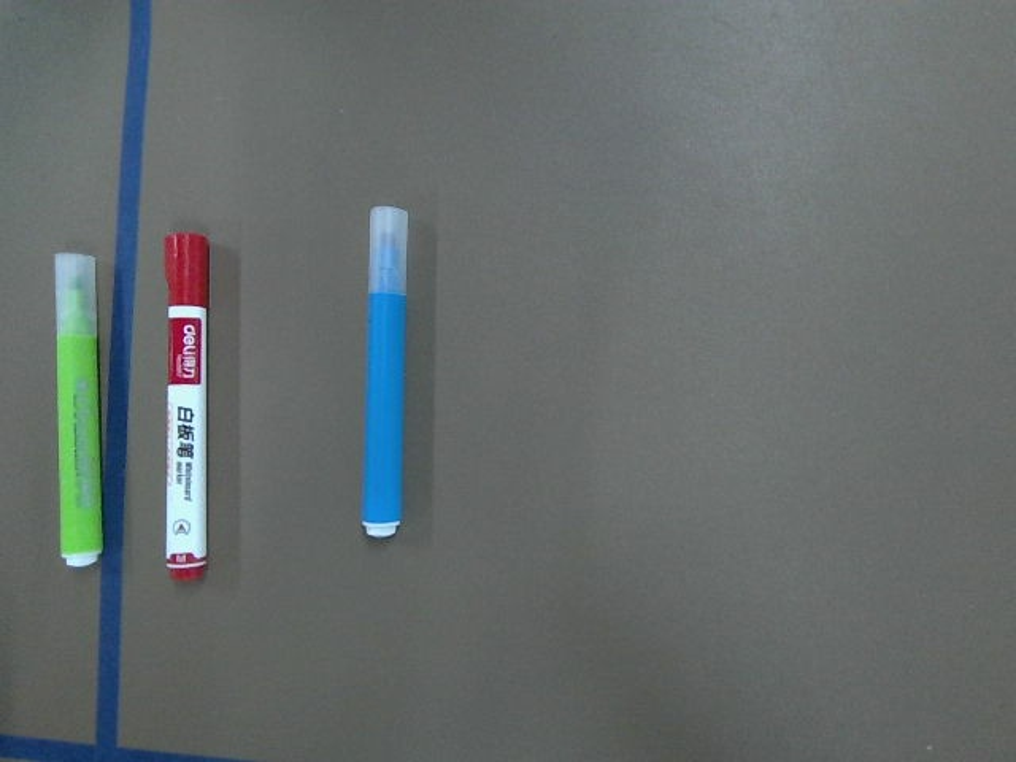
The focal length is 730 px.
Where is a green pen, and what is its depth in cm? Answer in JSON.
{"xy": [75, 269], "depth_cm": 31.4}
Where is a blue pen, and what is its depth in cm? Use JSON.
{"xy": [389, 223], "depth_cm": 29.9}
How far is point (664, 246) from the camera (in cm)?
29.6
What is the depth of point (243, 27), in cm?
32.1
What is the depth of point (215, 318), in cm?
31.8
